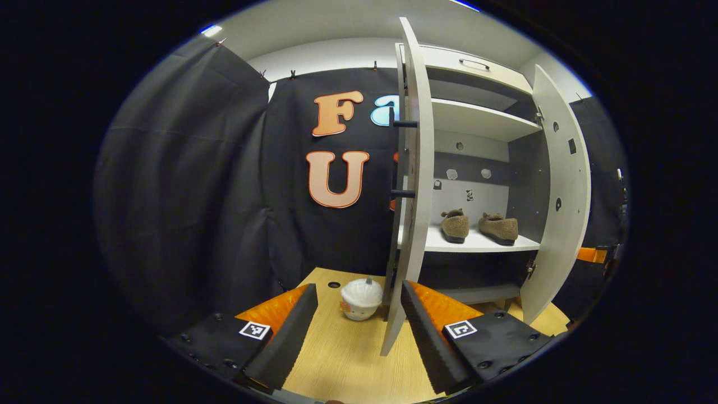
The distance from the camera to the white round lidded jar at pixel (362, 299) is 53 cm.
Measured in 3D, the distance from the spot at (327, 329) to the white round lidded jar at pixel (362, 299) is 22 cm.
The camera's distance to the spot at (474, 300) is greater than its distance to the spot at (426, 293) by 33 cm.
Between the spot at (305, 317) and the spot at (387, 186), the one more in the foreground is the spot at (305, 317).
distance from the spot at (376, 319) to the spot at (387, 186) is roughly 68 cm
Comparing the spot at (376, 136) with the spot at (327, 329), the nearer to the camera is the spot at (327, 329).
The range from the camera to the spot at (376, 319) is 59 cm.
